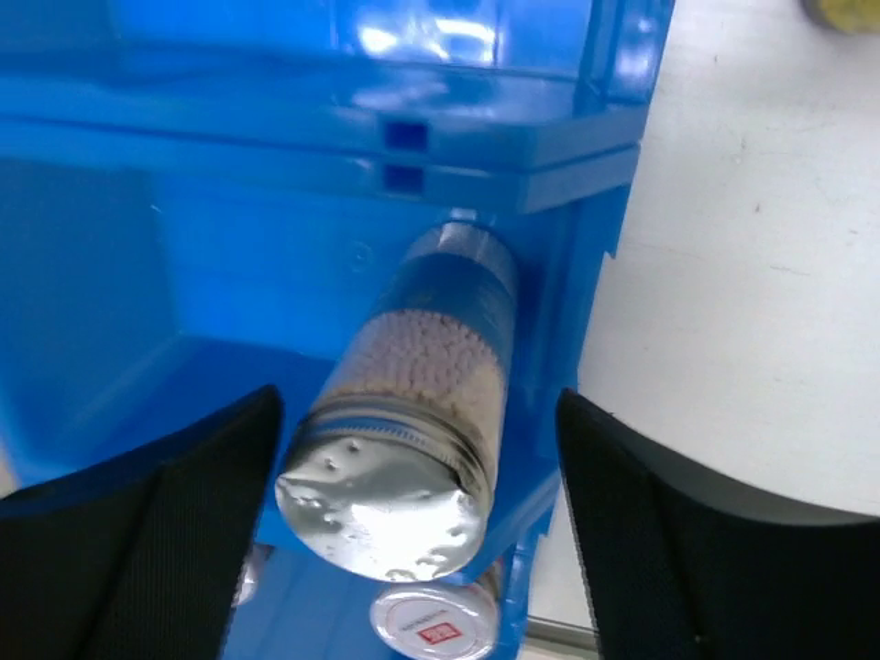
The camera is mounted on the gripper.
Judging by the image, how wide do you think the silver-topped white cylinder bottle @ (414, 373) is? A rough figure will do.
Approximately 0.05 m
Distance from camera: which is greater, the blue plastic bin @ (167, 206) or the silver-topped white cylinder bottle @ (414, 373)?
The blue plastic bin
